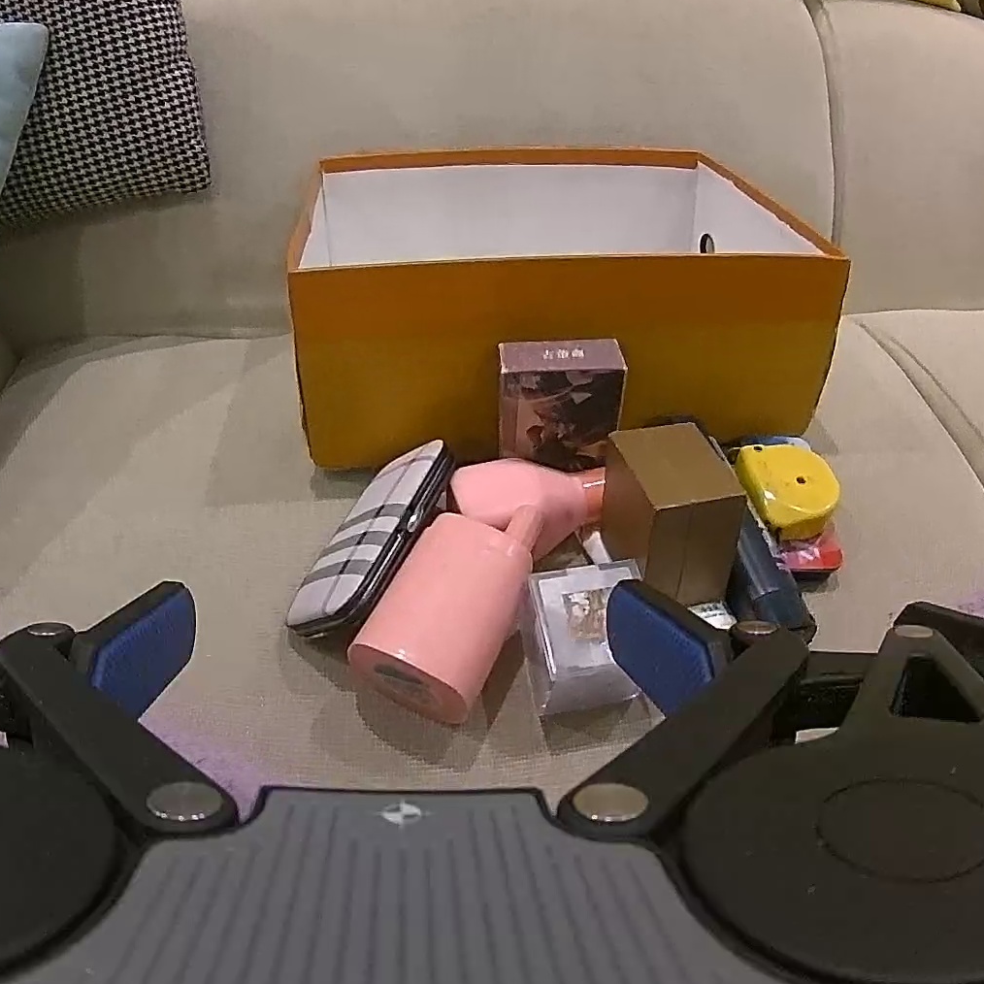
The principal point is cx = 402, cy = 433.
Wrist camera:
Q1. Write the position of the pink bottle relative to the camera as x, y, z, in millimeters, using the axes x forward, y right, z down.
A1. (257, 14, 79)

